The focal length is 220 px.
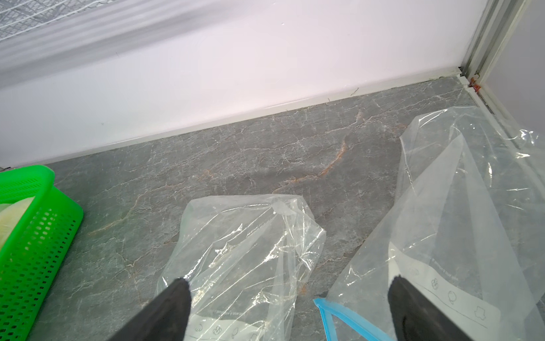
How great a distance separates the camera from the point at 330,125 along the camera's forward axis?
15.82 inches

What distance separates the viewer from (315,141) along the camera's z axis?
0.392 meters

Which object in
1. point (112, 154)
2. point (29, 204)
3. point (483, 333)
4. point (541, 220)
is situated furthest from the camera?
point (112, 154)

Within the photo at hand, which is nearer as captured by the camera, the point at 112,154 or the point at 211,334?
the point at 211,334

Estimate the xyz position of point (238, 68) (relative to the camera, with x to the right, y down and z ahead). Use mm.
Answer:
(-61, -178, 416)

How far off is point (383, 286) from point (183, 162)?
39.4cm

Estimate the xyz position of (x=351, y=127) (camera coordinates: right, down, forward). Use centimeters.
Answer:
(14.2, -7.2, 38.7)

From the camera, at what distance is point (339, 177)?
345 millimetres

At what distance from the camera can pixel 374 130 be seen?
1.215 ft

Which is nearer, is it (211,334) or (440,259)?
(440,259)

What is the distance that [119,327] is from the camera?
328mm

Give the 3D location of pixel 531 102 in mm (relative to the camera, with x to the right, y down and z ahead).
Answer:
(399, -97, 312)

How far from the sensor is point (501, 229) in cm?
24.9

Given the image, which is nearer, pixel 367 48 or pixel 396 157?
pixel 396 157

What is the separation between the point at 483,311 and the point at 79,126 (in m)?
0.772

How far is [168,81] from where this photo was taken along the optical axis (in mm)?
445

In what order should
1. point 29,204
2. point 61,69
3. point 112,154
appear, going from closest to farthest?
1. point 29,204
2. point 61,69
3. point 112,154

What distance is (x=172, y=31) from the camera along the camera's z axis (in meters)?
0.374

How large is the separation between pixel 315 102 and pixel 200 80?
0.754 feet

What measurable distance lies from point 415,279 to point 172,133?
0.512 metres

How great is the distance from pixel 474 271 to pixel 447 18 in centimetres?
35.3

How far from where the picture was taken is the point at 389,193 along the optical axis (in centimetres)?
31.0

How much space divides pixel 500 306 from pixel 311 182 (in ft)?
0.818
